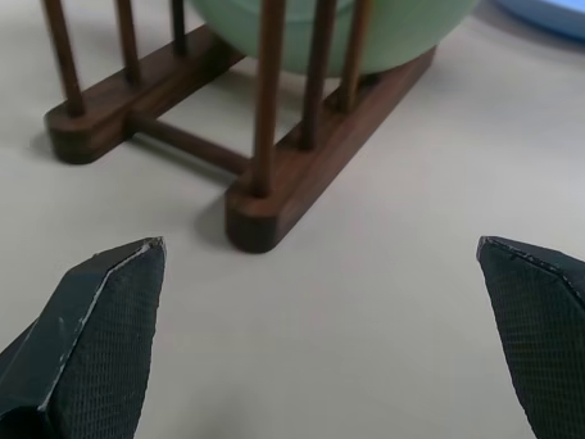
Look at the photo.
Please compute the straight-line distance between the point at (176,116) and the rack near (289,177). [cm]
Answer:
8.9cm
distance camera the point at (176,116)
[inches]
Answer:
10.1in
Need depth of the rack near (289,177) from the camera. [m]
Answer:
0.201m
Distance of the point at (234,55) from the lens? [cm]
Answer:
30.0cm
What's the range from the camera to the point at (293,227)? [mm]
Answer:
211mm
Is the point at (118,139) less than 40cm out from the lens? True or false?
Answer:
true
